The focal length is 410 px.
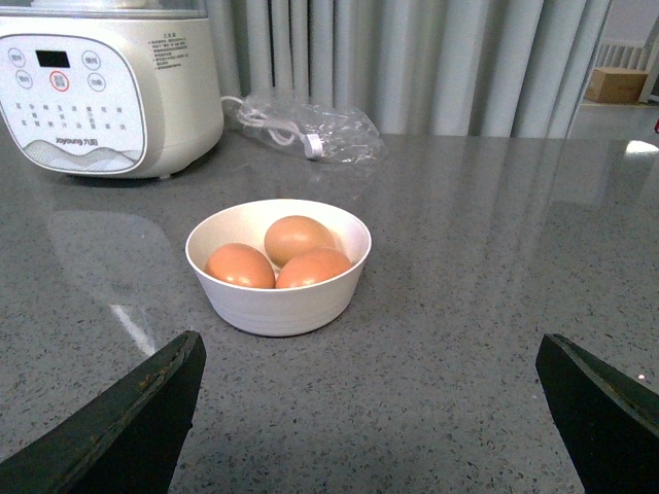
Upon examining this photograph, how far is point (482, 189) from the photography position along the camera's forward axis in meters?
0.472

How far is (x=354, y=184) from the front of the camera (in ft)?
1.567

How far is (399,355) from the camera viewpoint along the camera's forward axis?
0.794 feet

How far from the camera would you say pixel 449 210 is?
42.2 cm

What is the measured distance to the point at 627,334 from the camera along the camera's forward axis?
0.858 feet

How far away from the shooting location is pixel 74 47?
366 millimetres

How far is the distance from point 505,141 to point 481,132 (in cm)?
6.3

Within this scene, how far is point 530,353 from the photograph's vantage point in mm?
245

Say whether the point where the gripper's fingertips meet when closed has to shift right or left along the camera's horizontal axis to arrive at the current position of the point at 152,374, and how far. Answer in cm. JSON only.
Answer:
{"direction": "left", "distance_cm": 4.3}

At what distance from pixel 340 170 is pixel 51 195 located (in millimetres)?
324

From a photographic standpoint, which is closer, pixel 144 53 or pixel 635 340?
pixel 635 340

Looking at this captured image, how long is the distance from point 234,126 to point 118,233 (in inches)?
13.98

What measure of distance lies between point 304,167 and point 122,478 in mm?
481

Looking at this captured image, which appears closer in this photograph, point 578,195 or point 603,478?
point 603,478

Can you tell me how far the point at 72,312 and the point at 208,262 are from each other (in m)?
0.102

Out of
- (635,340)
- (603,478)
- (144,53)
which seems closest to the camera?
(603,478)

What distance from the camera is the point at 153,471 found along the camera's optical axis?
3.08 inches

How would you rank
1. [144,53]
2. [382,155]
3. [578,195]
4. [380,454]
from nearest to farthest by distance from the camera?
1. [380,454]
2. [144,53]
3. [578,195]
4. [382,155]

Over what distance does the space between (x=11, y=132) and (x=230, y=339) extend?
1.176 feet

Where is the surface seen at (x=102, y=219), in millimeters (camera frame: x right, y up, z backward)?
(-217, 31, -387)

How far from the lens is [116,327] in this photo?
0.846 feet

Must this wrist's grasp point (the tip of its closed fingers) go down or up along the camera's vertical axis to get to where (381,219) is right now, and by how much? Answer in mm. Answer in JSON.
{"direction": "up", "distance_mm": 54}

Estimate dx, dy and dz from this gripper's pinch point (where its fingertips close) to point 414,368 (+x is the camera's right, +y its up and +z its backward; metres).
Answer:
(0.040, -0.044, -0.133)

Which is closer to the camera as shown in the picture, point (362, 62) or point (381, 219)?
point (381, 219)

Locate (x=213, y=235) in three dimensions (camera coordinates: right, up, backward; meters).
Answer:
(-0.080, 0.012, -0.281)

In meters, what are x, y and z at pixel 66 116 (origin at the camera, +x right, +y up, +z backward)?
(-0.259, 0.133, -0.399)

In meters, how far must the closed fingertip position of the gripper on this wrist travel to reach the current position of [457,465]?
0.122
